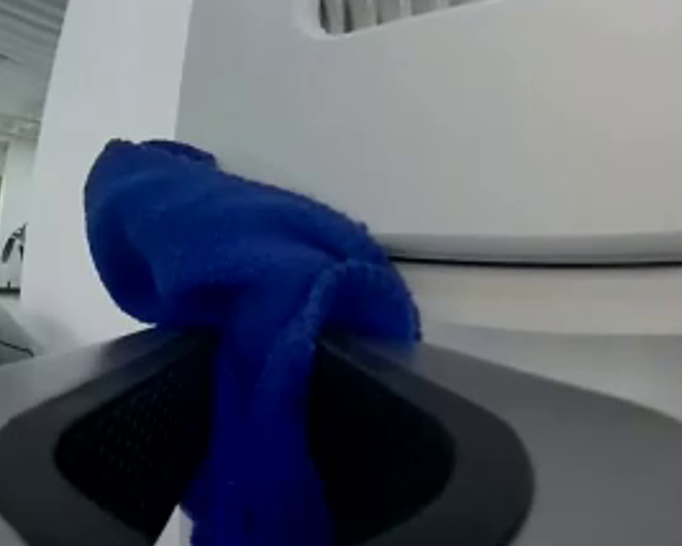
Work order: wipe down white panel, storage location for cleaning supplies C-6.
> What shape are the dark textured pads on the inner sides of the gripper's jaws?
They look roughly triangular with rounded corners.
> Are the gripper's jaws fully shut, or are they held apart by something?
Partly open, held apart by something
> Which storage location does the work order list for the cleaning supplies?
The work order lists storage location C-6.
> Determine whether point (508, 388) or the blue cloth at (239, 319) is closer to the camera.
Point (508, 388).
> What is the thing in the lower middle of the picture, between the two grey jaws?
A blue cloth
